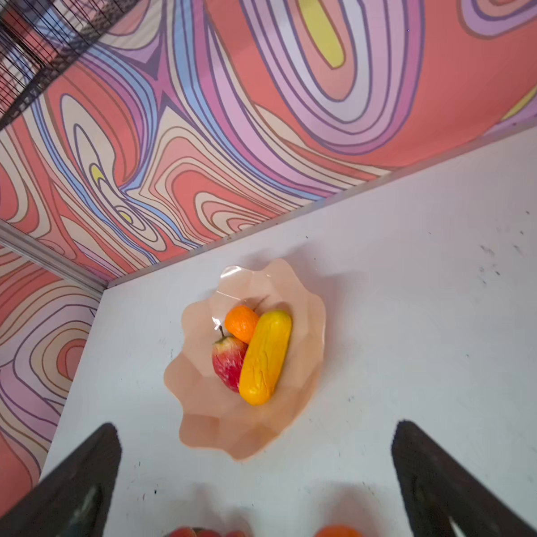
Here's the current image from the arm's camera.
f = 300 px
If the goal is alignment with the red-yellow apple, is the correct sideways move for the gripper right or left?
left
Which way — left or right — should the gripper slide to line up with the peach-pink fruit bowl at (239, 432)?
left
Is it more than 10 centimeters in a straight line from the gripper's fingertips to the yellow-orange gourd?
Yes
